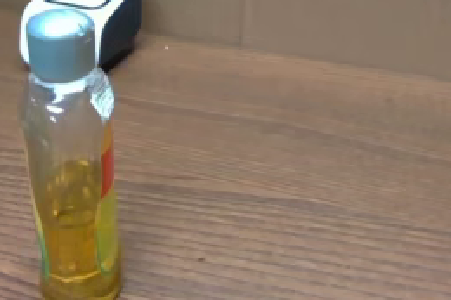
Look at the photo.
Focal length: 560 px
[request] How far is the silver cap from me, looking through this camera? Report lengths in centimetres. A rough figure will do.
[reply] 25
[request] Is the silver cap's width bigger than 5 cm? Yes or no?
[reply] No.
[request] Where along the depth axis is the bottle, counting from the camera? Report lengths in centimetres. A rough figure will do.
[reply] 26
